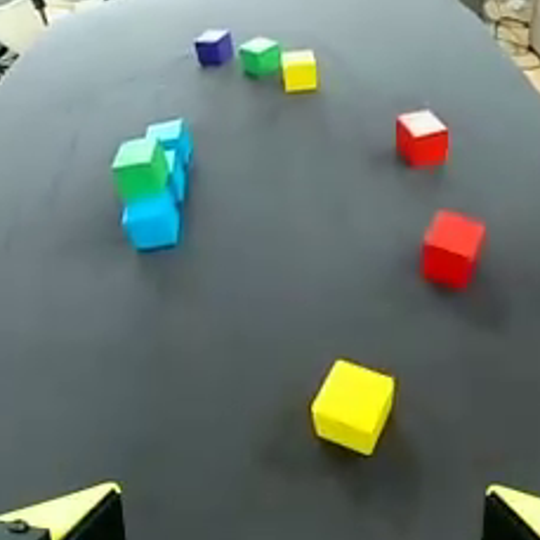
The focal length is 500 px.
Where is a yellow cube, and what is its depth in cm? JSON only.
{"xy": [354, 402], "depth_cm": 22.8}
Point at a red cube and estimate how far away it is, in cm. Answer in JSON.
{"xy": [453, 241], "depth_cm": 27.7}
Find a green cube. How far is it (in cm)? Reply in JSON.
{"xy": [140, 170], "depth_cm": 30.7}
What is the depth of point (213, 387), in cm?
27.2
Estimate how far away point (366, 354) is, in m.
0.275
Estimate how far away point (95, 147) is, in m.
0.431
